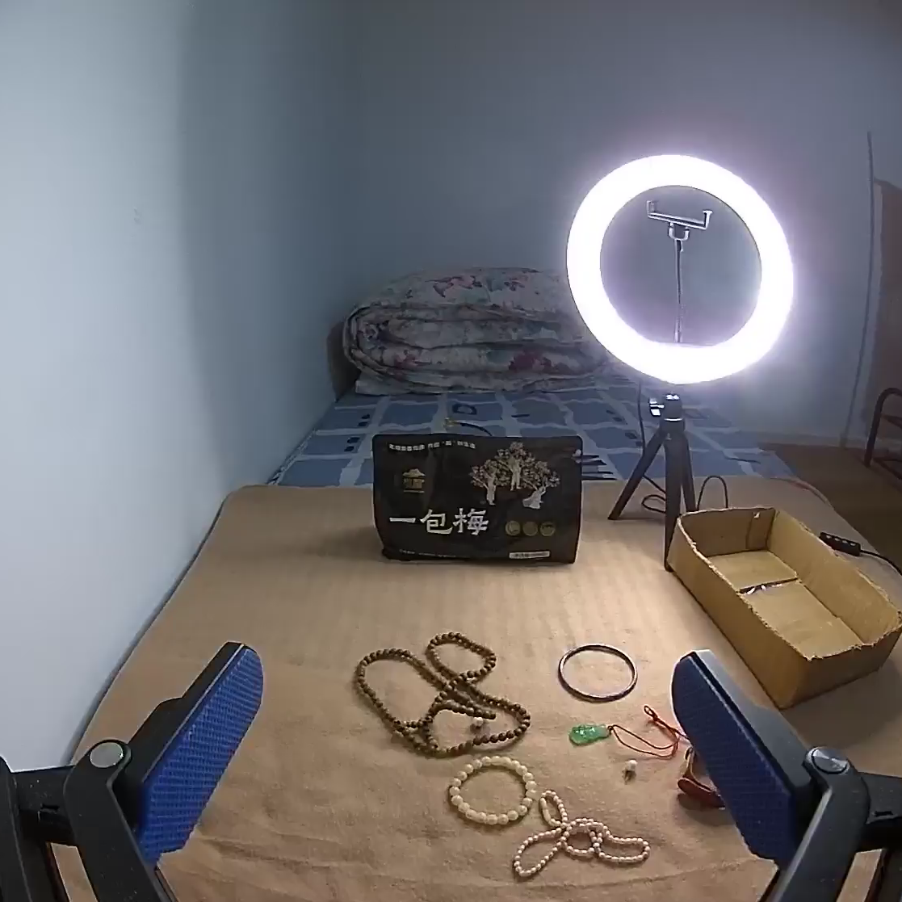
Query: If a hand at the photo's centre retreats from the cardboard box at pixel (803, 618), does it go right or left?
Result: Left
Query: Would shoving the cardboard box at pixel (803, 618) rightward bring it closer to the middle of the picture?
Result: No
